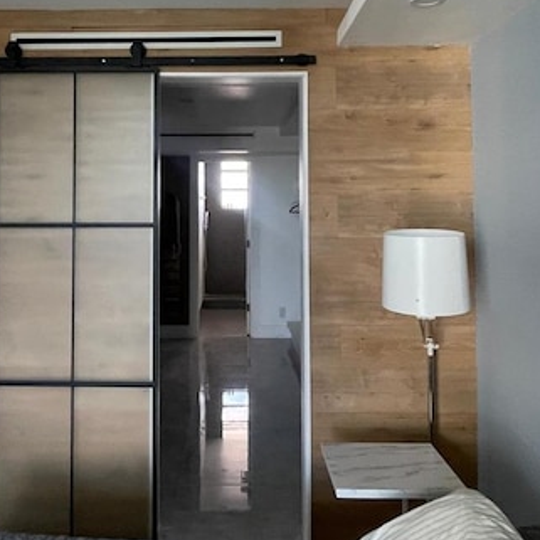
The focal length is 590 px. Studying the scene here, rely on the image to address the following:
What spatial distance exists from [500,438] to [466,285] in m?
0.72

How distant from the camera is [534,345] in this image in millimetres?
2319

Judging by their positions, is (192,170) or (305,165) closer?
(305,165)

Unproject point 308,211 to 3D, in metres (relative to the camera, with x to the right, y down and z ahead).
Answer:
(0.18, -0.29, 2.83)

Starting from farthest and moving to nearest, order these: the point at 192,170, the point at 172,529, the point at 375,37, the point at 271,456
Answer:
the point at 192,170 > the point at 271,456 > the point at 172,529 > the point at 375,37

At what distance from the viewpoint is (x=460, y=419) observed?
2.98 meters

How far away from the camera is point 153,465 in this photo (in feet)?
9.62

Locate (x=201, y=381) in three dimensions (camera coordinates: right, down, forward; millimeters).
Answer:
(-686, 1035, 5828)

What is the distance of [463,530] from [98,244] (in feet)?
6.53

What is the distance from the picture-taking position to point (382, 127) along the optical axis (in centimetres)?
281

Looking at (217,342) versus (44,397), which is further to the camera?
(217,342)

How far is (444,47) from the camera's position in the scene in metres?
2.78

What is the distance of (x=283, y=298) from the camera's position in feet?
24.1

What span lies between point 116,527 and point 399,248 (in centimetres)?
189

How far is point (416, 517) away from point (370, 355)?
4.07 feet

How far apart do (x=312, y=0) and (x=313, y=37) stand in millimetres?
176

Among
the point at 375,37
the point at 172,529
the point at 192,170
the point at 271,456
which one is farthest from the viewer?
the point at 192,170

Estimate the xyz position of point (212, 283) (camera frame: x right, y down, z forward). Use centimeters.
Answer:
(-105, 19, 1059)

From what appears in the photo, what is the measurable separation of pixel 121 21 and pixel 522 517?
9.04 ft

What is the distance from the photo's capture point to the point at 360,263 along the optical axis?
2859mm

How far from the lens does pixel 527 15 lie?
219 centimetres

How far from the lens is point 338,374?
9.52 feet
